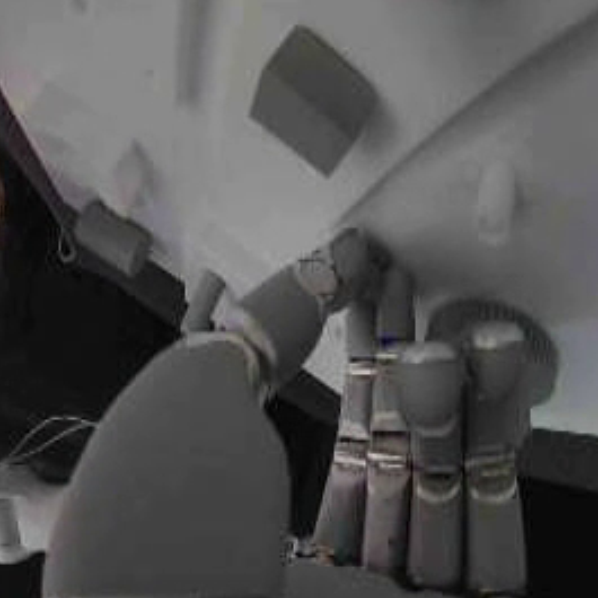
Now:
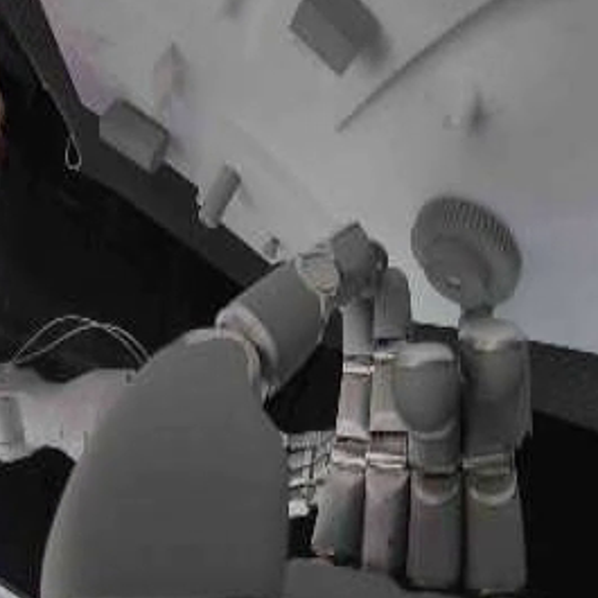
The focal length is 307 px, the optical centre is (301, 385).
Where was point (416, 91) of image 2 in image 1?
[431, 177]
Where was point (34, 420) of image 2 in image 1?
[30, 523]
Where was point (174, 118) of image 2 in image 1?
[150, 218]
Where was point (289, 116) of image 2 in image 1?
[273, 216]
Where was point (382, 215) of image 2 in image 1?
hidden
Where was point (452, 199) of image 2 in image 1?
[476, 301]
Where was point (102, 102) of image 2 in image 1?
[80, 201]
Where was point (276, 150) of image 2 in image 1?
[262, 252]
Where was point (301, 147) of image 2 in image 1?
[289, 250]
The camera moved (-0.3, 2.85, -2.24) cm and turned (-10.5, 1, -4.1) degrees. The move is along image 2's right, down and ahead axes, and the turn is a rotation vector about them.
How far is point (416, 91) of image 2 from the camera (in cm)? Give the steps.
Match in image 1: (431, 177)
Lens distortion: too large to triangulate
Depth ≈ 8.6 cm
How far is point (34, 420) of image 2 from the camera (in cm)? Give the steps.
Match in image 1: (30, 523)
Lens distortion: too large to triangulate
Depth ≈ 32.4 cm
